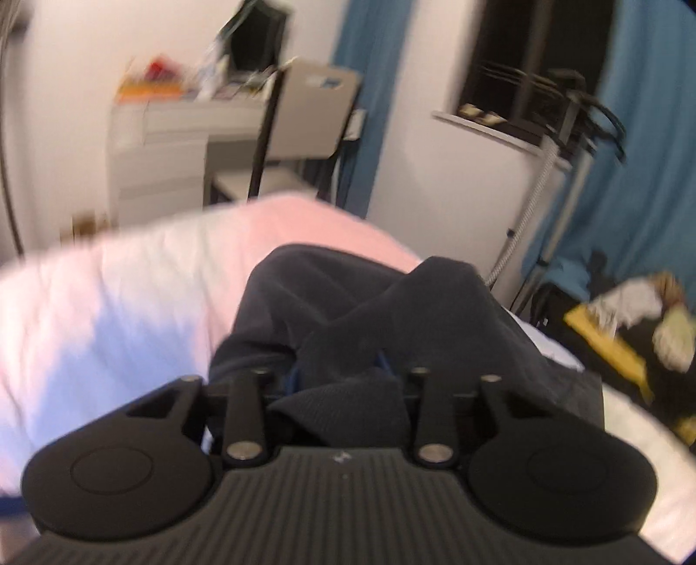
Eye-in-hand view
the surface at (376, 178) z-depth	1755 mm
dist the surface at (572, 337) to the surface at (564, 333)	27 mm
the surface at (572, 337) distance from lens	700 mm
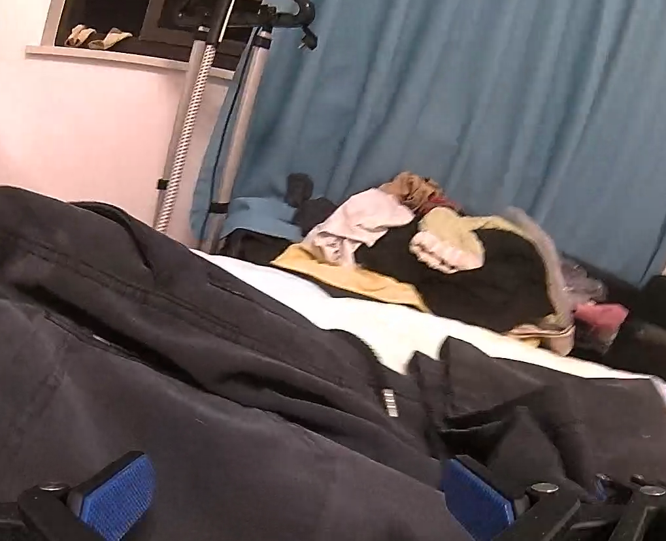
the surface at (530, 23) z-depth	1332 mm
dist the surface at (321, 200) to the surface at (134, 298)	1116 mm
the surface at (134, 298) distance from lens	261 mm
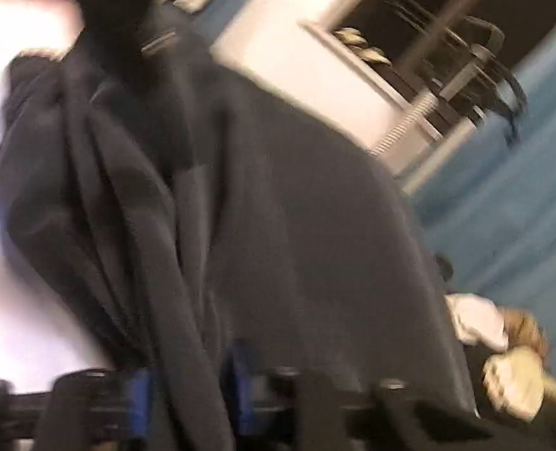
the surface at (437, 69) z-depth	1240 mm
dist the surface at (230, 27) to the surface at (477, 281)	1344 mm
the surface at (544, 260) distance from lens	1283 mm
